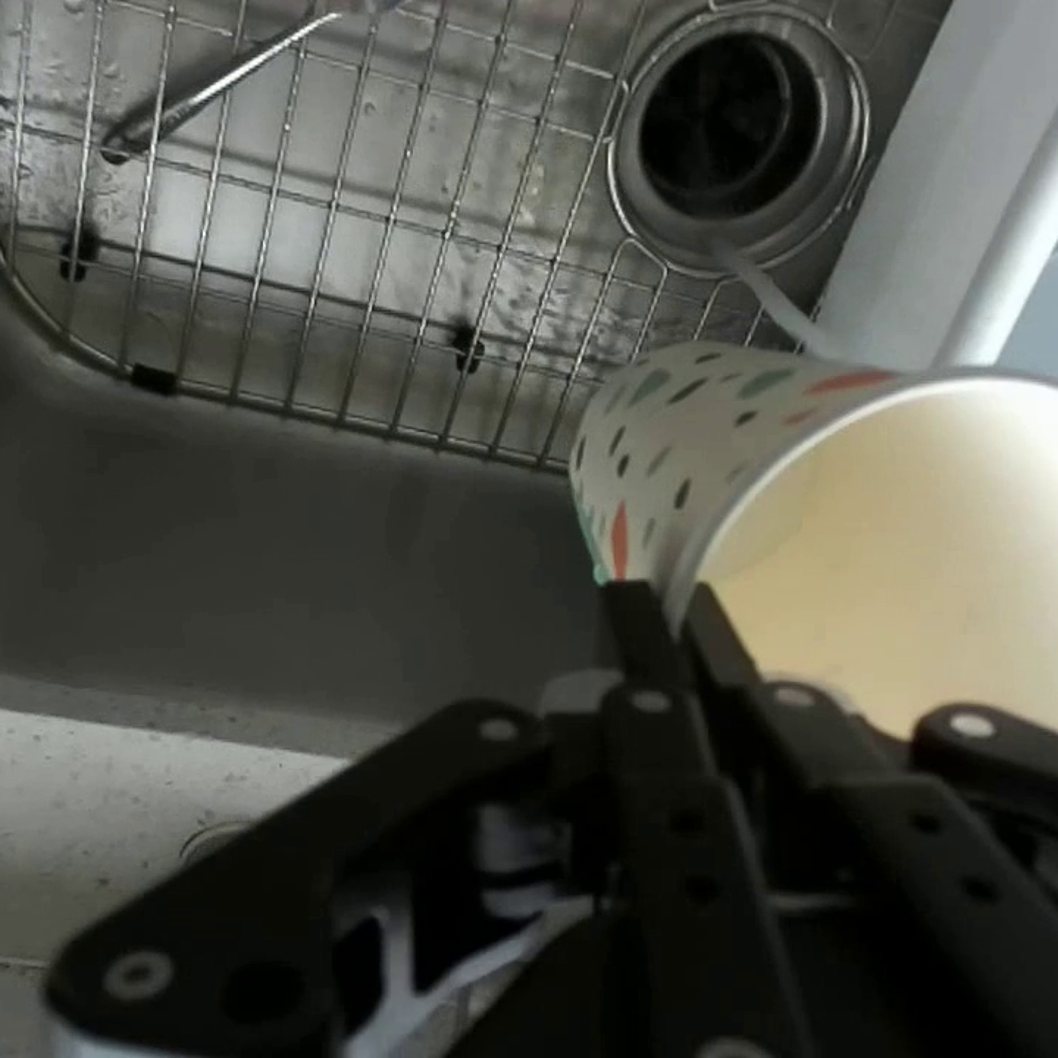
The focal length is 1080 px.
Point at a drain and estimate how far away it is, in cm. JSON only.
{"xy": [739, 141], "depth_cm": 52.9}
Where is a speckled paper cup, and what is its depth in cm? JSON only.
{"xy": [929, 523], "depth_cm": 21.6}
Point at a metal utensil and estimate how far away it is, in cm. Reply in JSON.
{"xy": [127, 141], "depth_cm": 47.5}
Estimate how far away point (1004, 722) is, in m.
0.119
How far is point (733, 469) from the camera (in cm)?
15.8
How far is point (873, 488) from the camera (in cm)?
23.0
